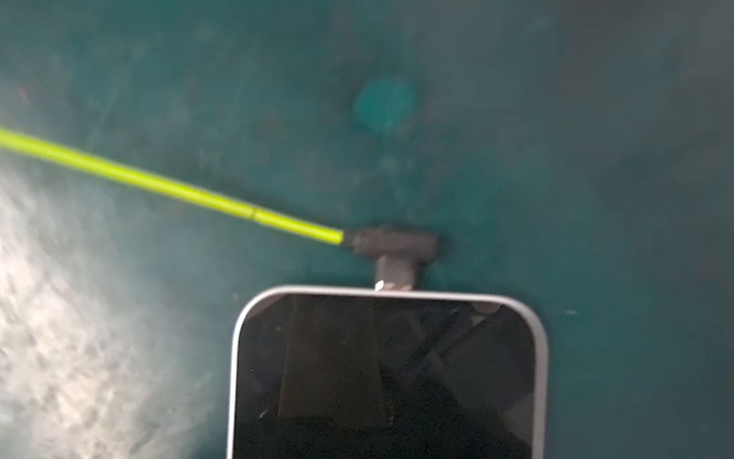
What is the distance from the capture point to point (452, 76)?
127 mm

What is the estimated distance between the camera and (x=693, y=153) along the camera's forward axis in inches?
5.15

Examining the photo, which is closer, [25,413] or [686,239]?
[25,413]

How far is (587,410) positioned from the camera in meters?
0.12

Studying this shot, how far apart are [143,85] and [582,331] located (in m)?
0.13

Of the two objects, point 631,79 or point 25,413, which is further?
point 631,79

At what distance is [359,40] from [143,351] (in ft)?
0.30

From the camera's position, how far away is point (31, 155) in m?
0.12

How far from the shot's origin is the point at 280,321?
0.11 m

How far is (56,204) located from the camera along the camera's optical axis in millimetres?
114

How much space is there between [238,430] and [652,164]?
12.4 cm

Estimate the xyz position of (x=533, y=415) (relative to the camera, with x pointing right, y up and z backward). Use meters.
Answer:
(0.042, -0.044, -0.116)

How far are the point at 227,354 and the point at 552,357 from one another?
0.273 ft

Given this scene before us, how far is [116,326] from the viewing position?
0.11 m

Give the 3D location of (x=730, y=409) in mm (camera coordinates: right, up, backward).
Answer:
(97, -45, -125)

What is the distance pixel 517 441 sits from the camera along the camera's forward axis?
0.12 m

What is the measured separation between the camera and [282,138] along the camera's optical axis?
0.12 meters

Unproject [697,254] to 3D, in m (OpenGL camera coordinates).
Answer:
(0.088, -0.007, -0.128)

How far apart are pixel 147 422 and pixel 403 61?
0.11 m
